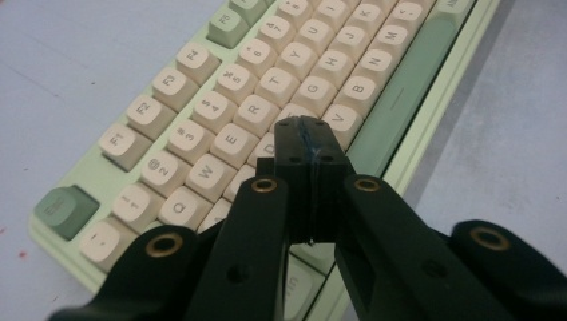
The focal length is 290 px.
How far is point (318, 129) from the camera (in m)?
0.100
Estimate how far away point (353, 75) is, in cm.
14.6
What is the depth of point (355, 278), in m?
0.073
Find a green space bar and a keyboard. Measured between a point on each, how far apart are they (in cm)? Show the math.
Green space bar: pixel (380, 134), depth ≈ 12.8 cm
Keyboard: pixel (353, 63), depth ≈ 14.9 cm
Gap across the image ≈ 3.9 cm
Depth gap = 14.9 - 12.8 = 2.1 cm
Straight-line distance = √(gap across the image² + depth gap²) = √(3.9² + 2.1²) = 4.4 cm
